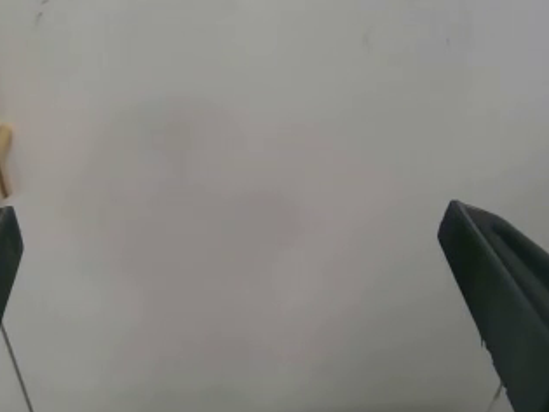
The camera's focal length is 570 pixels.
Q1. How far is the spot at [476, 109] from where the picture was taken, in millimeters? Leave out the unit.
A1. 337

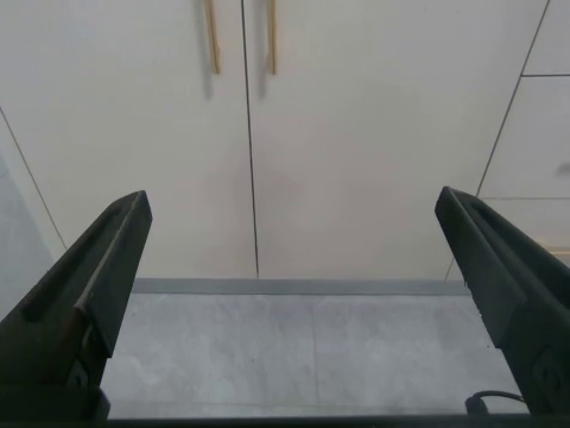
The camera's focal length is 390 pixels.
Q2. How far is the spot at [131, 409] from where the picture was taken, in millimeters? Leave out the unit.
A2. 763

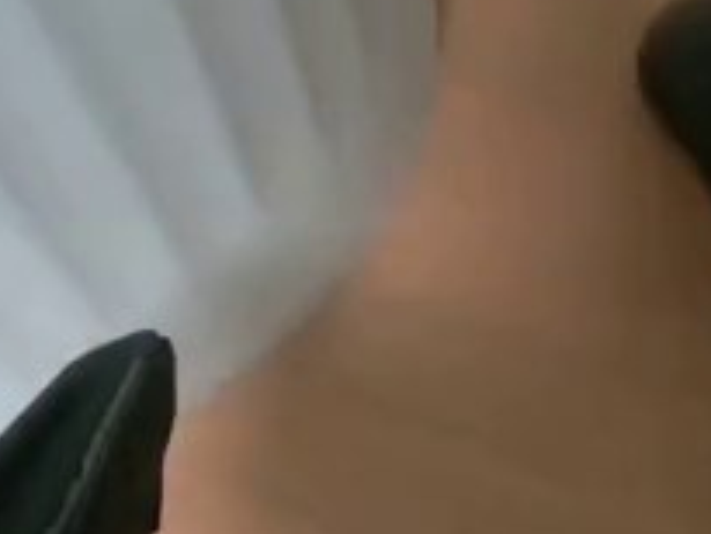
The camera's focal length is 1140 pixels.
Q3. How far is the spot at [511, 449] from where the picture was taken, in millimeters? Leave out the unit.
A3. 210

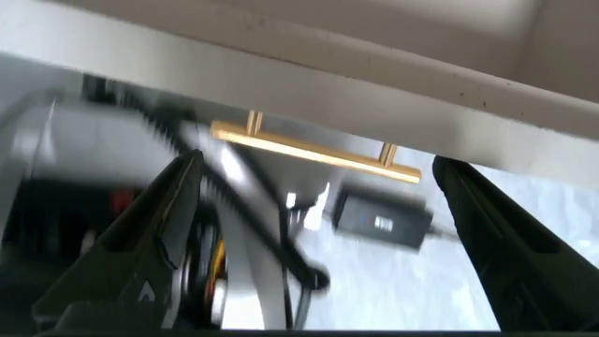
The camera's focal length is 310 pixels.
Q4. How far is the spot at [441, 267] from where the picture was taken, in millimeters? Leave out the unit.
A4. 798

